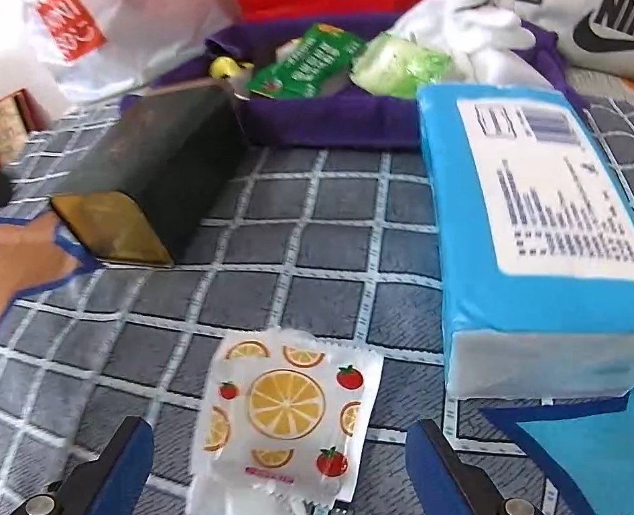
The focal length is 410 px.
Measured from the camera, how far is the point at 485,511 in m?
0.07

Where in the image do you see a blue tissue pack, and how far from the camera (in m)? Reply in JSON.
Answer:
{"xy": [547, 236], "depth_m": 0.128}

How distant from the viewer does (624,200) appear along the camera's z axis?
136 mm

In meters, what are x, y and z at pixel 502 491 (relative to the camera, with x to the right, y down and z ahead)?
(0.070, 0.082, 0.122)

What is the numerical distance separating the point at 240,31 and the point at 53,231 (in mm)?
302

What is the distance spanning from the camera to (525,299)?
0.381ft

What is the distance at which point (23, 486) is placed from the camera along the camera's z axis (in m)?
0.15

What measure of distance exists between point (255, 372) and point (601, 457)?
0.477ft

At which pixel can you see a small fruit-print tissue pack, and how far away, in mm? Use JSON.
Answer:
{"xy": [285, 430], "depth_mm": 141}

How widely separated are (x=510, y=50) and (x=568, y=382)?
24.2cm

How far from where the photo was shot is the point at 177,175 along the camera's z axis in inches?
8.70

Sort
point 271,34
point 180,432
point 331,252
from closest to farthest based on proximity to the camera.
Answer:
point 180,432, point 331,252, point 271,34

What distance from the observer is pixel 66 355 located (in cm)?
19.7

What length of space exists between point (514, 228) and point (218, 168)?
7.36 inches

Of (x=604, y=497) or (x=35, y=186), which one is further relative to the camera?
(x=35, y=186)

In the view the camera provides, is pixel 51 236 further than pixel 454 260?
Yes

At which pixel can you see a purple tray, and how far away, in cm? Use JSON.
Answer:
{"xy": [326, 122], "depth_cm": 26.2}

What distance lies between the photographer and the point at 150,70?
420 millimetres

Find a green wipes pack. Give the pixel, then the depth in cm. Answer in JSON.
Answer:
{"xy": [396, 65], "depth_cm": 27.7}

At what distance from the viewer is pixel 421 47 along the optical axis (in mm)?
271

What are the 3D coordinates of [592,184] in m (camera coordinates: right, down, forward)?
(0.114, -0.034, 0.142)

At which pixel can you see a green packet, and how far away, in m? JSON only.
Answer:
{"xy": [305, 61], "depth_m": 0.327}
